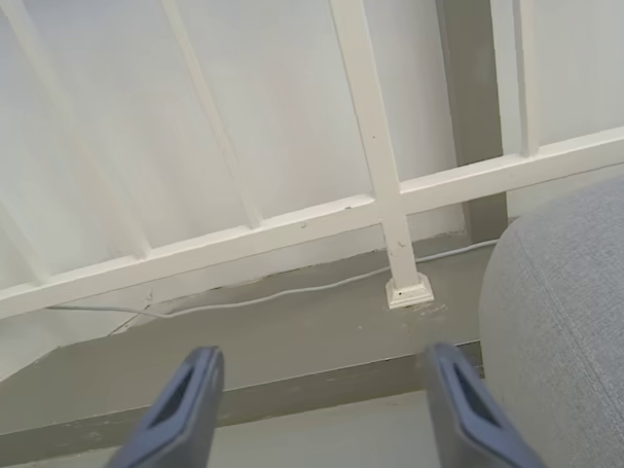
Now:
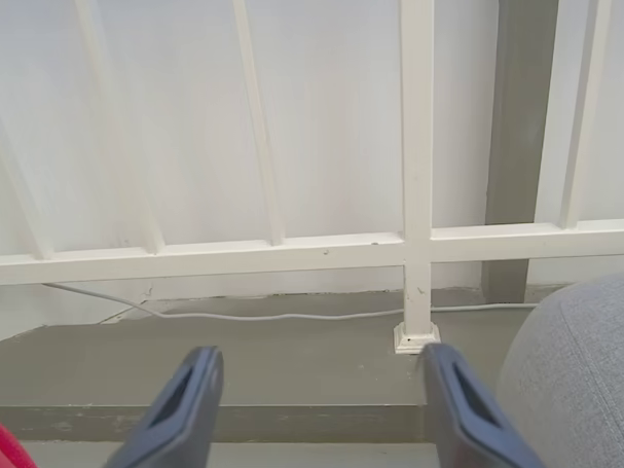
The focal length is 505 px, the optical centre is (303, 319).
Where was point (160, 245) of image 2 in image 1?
[147, 249]
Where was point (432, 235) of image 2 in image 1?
[401, 188]
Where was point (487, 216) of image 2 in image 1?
[458, 157]
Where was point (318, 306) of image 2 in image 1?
[311, 278]
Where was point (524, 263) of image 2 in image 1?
[502, 197]
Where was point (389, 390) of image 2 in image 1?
[388, 343]
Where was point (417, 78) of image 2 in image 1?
[355, 40]
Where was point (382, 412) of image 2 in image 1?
[386, 366]
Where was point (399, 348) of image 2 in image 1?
[392, 303]
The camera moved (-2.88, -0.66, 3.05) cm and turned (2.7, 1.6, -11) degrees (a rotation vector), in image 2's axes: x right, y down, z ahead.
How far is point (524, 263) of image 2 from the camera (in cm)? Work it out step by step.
In image 1: (502, 197)
Lens distortion: small
Without the rotation = (502, 197) rotated by (-2.7, -1.6, 11) degrees = (501, 261)
Shift in x = 501 − 524 = -23 px
Pixels from centre = 501 − 303 = 198 px
Depth = (focal length × move right − pixels from centre × move ahead) / shift = (505 × (-2.88) − 198 × 3.05) / (-23) = (-1454.4 − 603.9) / (-23) = -2058.3 / (-23) = 89.5 cm
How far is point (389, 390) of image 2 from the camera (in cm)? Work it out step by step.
In image 1: (388, 343)
Lens distortion: small
Without the rotation = (388, 343) rotated by (-2.7, -1.6, 11) degrees = (366, 381)
Shift in x = 366 − 389 = -23 px
Pixels from centre = 366 − 303 = 63 px
Depth = (focal length × move right − pixels from centre × move ahead) / shift = (505 × (-2.88) − 63 × 3.05) / (-23) = (-1454.4 − 192.15) / (-23) = -1646.55 / (-23) = 71.6 cm
